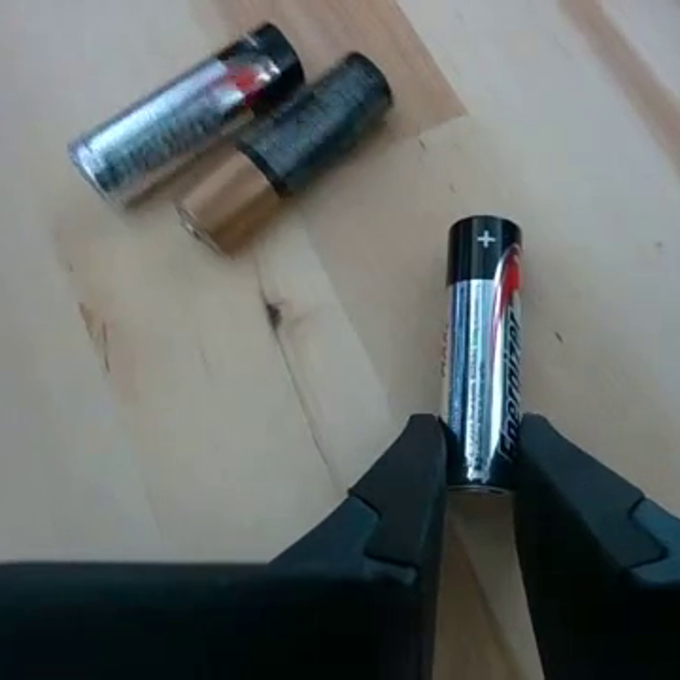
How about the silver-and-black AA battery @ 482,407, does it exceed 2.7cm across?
No.
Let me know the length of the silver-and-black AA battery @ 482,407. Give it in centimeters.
4.5cm.
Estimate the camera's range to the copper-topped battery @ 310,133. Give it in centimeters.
10.7cm.
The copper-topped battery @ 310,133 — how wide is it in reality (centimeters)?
1.3cm.
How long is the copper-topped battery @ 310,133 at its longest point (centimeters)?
4.4cm.
